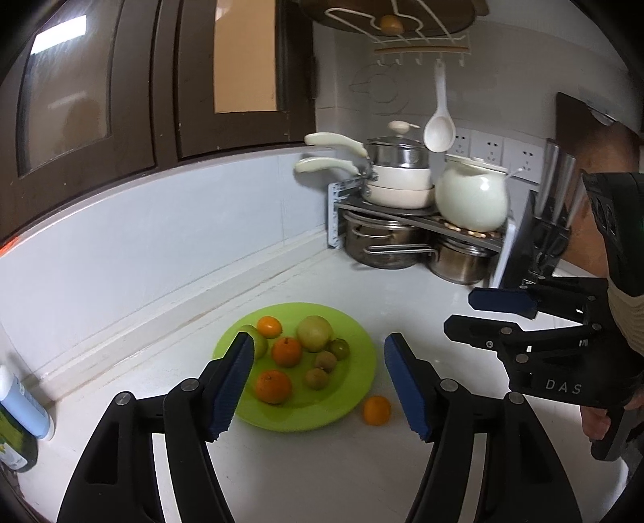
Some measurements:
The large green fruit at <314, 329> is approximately 4.5 centimetres in width.
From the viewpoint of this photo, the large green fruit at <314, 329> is 31.9 centimetres away.
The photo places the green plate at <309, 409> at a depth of 25.1 centimetres.
